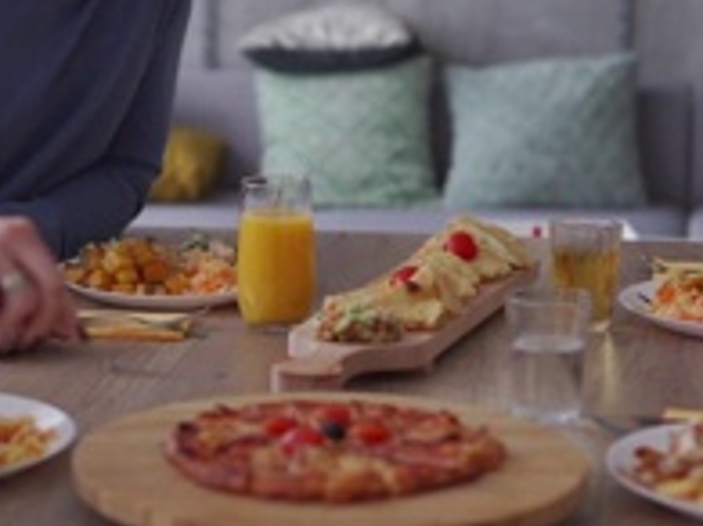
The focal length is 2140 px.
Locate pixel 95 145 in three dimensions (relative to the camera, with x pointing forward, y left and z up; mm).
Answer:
(2749, 331, 152)

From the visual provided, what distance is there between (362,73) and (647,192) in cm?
76

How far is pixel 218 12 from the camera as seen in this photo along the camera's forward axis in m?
5.59

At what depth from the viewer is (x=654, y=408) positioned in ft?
6.05

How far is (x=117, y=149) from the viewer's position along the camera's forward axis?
2812 mm

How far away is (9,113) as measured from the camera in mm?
2602

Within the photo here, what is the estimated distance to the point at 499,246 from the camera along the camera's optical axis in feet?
7.60

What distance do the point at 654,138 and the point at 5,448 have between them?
155 inches

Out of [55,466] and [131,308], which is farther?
[131,308]

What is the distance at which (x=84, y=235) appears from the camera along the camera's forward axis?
8.68ft

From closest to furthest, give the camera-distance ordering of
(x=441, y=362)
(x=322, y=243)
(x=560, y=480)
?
1. (x=560, y=480)
2. (x=441, y=362)
3. (x=322, y=243)

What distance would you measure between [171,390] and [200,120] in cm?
354

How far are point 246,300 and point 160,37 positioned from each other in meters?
0.79

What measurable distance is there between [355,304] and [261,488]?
22.2 inches

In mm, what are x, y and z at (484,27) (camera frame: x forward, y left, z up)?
(5544, -340, 608)

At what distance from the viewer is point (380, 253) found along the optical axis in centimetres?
255

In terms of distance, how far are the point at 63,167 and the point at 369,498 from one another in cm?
136

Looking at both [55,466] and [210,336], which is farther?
[210,336]

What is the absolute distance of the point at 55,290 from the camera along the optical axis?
4.86 ft

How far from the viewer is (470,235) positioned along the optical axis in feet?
7.48

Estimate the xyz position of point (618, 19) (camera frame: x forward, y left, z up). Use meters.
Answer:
(5.53, -0.67, 0.62)

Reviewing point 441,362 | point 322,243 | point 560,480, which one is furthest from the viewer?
point 322,243
